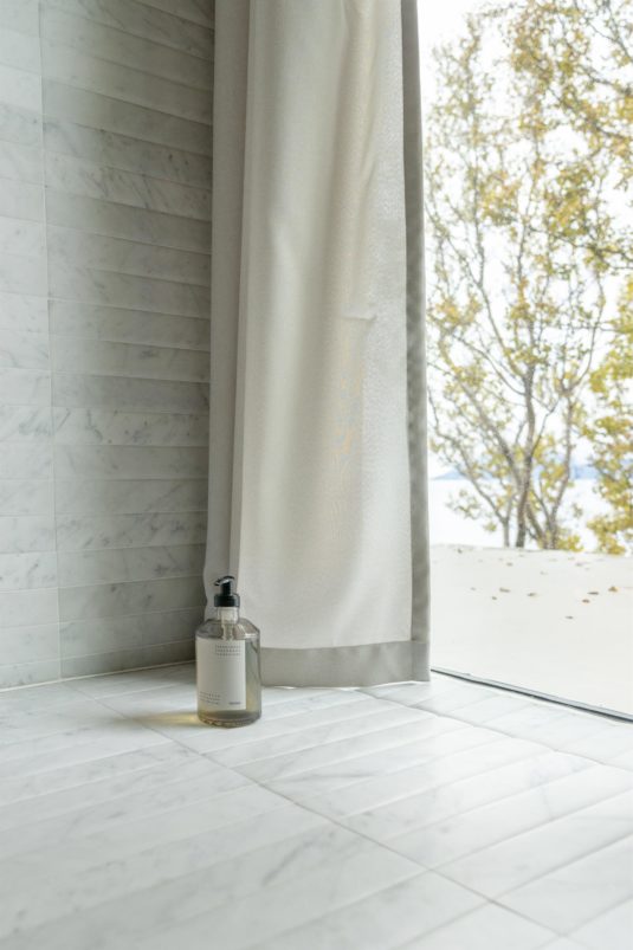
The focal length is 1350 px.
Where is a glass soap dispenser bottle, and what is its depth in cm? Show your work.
Location: (227, 663)
Opposite edges: (225, 576), (230, 725)
Size in pixels = sqrt((230 - 225)**2 + (725 - 576)**2) = 149 px
Actual size ~ 18.5 cm
Distance = focal length * actual size / size in pixels = 1350 * 18.5 / 149 = 167.6 cm
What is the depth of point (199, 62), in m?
2.011
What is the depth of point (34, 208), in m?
1.860
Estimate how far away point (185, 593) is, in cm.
201.7
